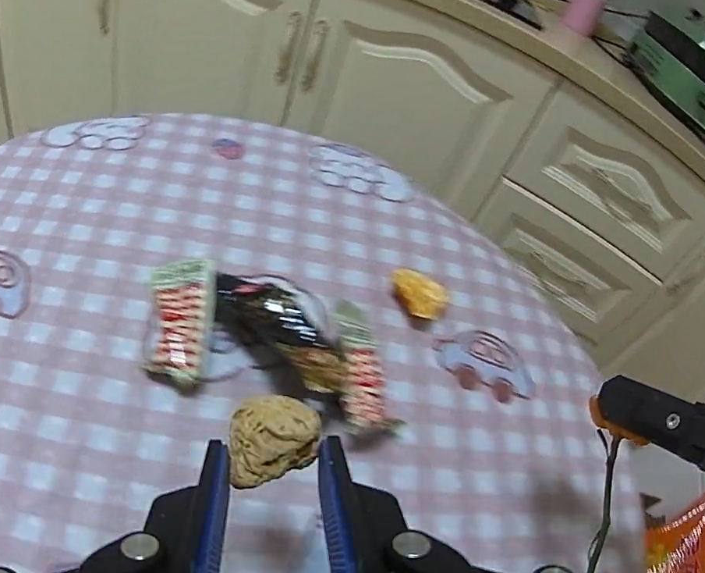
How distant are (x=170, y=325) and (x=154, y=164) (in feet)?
0.484

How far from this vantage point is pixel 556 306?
3.184 ft

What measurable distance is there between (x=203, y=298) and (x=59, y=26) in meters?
0.998

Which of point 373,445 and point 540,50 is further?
point 540,50

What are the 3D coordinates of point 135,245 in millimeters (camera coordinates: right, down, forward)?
(-124, -26, 257)

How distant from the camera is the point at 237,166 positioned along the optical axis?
12.88 inches

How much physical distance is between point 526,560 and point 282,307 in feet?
0.611

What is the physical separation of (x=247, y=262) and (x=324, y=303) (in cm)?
5.1

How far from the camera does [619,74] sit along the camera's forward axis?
74.5cm

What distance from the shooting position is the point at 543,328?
0.323 m

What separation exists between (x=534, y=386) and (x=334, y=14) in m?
0.670

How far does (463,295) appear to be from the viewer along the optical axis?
315 mm

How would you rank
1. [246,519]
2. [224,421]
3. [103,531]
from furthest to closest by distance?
[224,421], [246,519], [103,531]

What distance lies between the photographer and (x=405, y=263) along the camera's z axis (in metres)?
0.316

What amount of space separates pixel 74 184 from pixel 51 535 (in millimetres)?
220

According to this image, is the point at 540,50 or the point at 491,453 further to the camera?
the point at 540,50

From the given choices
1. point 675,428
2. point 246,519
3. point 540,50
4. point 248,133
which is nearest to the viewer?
point 675,428

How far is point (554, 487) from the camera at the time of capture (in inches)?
9.65

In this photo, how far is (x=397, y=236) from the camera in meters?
0.330

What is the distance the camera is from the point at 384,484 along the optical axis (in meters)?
0.216

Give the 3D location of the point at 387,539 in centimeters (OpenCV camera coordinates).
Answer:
(0.7, 4.4, 7.6)

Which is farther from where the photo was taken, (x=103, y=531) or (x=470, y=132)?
(x=470, y=132)

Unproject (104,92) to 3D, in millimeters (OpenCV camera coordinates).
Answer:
(-536, -455, 917)
